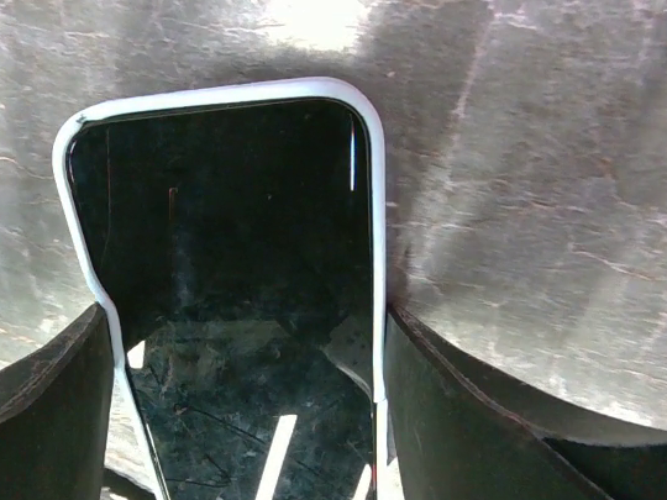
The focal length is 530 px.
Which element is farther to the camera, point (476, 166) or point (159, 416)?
point (159, 416)

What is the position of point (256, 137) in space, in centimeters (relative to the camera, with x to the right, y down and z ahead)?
(-1.8, -2.6, 12.1)

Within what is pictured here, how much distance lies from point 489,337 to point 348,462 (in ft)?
0.186

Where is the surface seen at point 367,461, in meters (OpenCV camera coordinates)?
(0.010, 0.064, 0.163)

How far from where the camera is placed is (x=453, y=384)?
97mm

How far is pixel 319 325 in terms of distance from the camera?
14.3 cm

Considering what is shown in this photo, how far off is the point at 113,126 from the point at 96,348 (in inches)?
2.05

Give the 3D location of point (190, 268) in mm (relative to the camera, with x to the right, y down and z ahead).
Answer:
(-37, 5, 135)

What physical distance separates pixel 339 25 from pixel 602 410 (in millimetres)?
120

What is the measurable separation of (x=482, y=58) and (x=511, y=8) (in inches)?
0.41

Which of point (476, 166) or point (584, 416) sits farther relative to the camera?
point (476, 166)

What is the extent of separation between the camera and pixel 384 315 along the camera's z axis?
0.146 meters

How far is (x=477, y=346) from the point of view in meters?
0.152

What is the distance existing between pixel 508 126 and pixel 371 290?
5.0 cm

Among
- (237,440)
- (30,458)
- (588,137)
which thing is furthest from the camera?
(237,440)

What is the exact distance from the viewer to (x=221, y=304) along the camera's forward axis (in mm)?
140

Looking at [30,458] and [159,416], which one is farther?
[159,416]

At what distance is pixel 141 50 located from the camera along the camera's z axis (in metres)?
0.136

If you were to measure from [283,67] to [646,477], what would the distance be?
10.7cm

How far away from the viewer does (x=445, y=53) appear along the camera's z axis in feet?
0.382

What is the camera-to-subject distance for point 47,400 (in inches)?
3.34

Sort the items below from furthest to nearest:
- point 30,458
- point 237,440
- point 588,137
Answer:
point 237,440
point 588,137
point 30,458

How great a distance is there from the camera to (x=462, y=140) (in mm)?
125
